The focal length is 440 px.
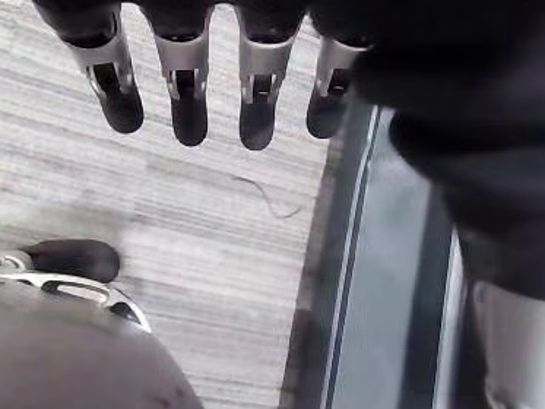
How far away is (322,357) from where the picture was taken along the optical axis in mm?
533

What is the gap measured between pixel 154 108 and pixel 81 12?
545 mm

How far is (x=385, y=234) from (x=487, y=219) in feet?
1.65

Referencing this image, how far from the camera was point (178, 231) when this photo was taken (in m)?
0.61

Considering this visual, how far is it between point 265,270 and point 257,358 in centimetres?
12.5

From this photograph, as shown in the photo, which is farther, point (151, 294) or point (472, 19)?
point (151, 294)

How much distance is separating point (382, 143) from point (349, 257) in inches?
6.02

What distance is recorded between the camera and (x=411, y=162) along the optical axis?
2.91 inches

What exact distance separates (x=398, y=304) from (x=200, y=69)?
463mm

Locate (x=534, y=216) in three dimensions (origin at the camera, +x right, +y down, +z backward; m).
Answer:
(0.035, 0.002, -0.064)

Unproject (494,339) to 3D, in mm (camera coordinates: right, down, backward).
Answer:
(40, 24, -82)

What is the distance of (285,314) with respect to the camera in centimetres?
64.2

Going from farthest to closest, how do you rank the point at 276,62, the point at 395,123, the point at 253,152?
the point at 253,152, the point at 276,62, the point at 395,123

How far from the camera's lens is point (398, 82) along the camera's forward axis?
6.6 cm

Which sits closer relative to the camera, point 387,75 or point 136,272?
point 387,75

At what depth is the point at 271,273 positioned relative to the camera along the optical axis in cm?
64.2

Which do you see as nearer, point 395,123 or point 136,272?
point 395,123

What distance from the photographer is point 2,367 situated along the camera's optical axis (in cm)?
12.2

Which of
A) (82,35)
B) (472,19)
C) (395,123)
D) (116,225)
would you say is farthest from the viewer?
(116,225)

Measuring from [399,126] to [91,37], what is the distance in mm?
81

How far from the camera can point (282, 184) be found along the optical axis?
2.183 feet

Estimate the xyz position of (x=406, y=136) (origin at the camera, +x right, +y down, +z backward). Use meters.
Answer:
(0.021, -0.010, -0.072)

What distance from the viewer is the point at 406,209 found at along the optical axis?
57.6cm
